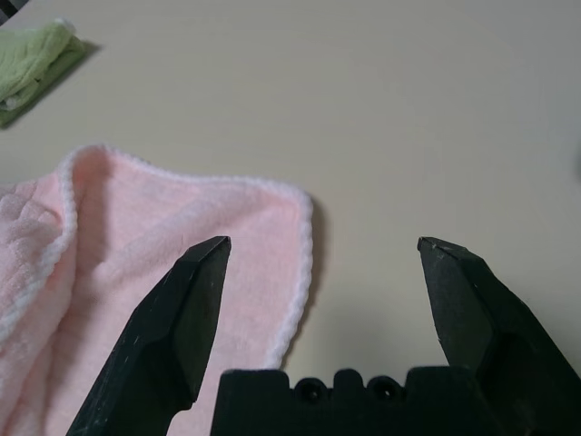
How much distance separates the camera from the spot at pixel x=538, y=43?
Its depth is about 10.0 in.
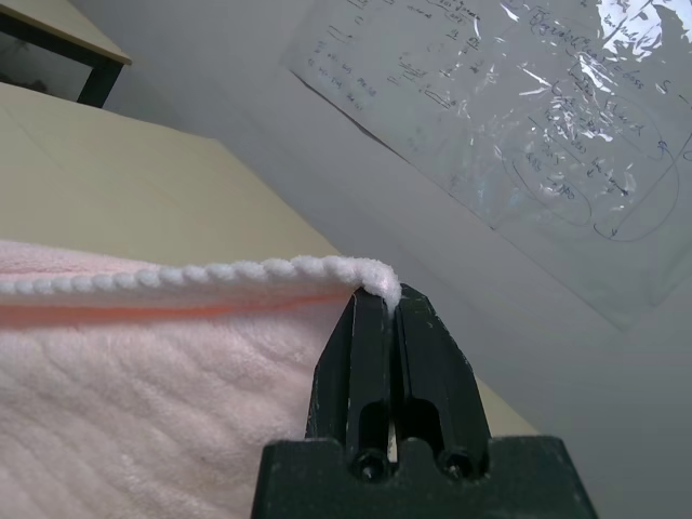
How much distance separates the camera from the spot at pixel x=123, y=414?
Its depth is about 5.5 in.
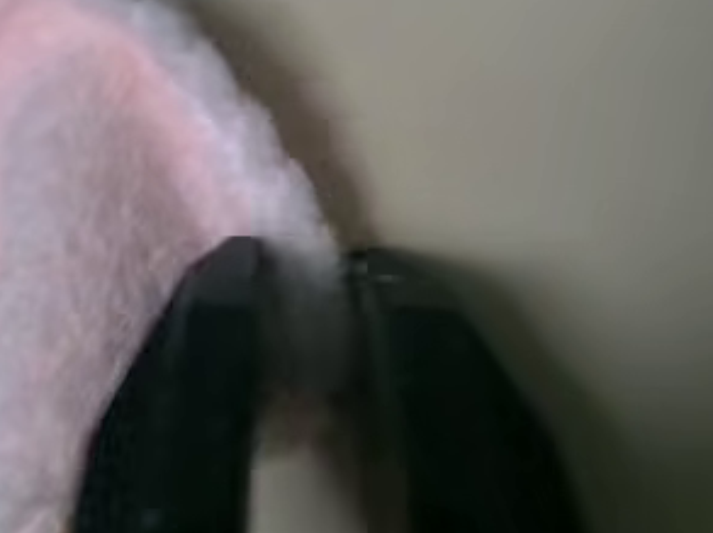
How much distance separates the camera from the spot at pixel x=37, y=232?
Its depth is about 5.3 in.
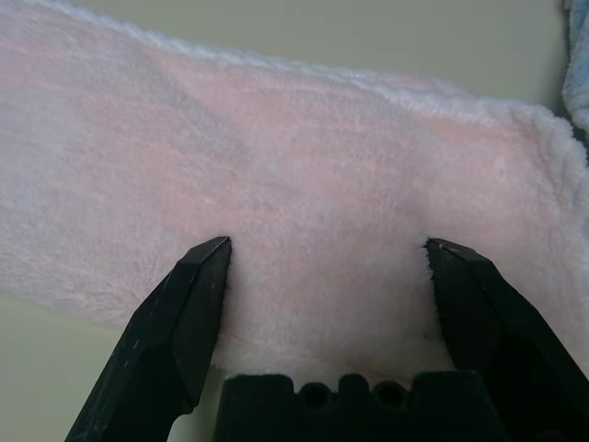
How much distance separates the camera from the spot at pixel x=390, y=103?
Its depth is about 5.6 in.
